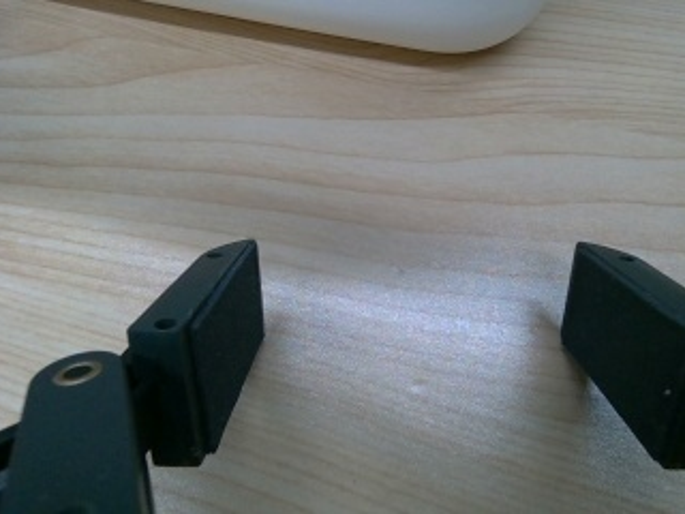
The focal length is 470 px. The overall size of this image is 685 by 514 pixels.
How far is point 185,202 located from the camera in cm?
12.4

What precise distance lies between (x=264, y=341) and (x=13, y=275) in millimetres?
64

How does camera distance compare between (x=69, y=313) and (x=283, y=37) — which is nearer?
(x=69, y=313)

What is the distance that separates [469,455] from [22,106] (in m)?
0.156

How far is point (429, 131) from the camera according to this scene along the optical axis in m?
0.131

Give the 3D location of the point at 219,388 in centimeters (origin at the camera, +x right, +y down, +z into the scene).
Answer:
(-1.9, 2.1, 7.4)

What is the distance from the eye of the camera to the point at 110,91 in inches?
5.74

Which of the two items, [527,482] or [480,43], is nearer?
[527,482]

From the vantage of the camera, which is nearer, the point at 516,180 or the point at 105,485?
the point at 105,485

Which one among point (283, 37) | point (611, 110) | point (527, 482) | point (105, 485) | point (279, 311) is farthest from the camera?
point (283, 37)

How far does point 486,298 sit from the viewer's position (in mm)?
105

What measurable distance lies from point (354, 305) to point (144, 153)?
2.93 inches

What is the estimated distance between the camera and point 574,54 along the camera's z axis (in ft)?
0.471

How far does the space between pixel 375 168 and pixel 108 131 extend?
0.078 m

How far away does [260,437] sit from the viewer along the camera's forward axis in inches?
3.71

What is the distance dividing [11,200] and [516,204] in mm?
132

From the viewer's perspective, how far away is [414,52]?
5.79 inches

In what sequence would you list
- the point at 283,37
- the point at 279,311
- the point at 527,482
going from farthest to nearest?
1. the point at 283,37
2. the point at 279,311
3. the point at 527,482

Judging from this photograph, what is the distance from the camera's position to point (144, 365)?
0.066 m

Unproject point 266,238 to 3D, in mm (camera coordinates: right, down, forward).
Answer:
(-19, -5, 117)

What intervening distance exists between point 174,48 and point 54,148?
49mm

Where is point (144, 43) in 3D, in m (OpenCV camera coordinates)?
(-0.064, -0.069, 0.156)

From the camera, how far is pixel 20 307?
112mm
